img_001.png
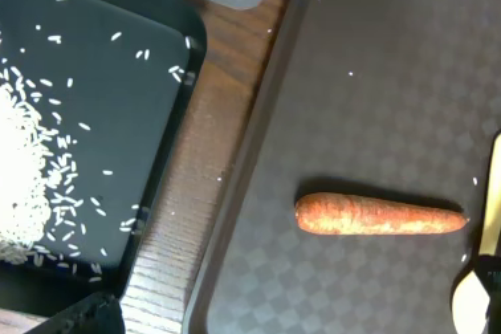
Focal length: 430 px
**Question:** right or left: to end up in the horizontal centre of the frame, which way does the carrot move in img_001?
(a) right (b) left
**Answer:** (b) left

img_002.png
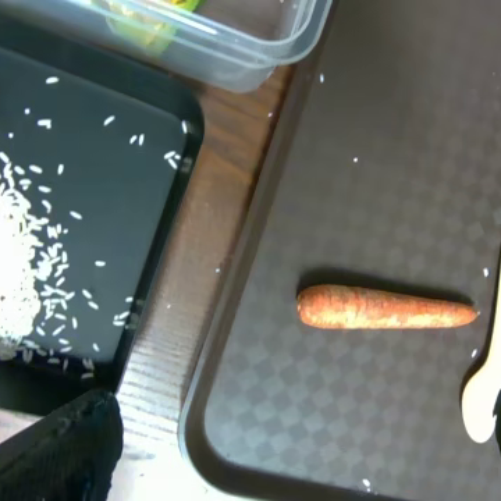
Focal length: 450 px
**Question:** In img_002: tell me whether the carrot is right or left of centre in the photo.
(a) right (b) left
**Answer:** (a) right

